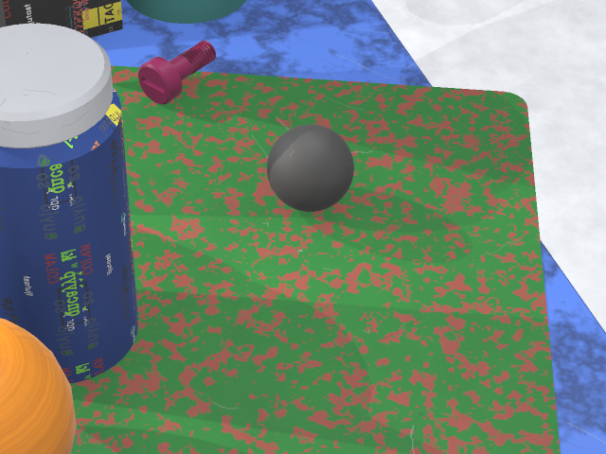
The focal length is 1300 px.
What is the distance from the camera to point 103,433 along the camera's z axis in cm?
50.2

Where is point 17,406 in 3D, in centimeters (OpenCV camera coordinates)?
(-9.4, 5.9, 43.0)

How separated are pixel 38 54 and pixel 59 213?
2.19 inches

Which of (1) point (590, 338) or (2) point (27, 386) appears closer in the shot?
(2) point (27, 386)

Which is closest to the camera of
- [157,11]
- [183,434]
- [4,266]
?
[4,266]

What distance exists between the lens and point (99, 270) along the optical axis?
0.482 m

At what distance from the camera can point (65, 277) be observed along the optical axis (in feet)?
1.557

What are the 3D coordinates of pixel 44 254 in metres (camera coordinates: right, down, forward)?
(-0.092, 0.010, 0.465)

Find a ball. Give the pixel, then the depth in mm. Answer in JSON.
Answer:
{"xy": [310, 167], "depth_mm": 574}

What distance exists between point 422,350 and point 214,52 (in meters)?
0.216

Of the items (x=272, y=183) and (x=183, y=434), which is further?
(x=272, y=183)

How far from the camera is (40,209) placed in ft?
1.478

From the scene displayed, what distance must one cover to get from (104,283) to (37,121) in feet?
0.271

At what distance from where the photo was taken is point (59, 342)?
1.626 ft

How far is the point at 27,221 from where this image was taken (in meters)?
0.454

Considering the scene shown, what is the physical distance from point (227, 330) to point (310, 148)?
91 millimetres

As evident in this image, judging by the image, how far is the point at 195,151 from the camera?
24.87 inches

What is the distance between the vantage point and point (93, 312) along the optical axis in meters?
0.493
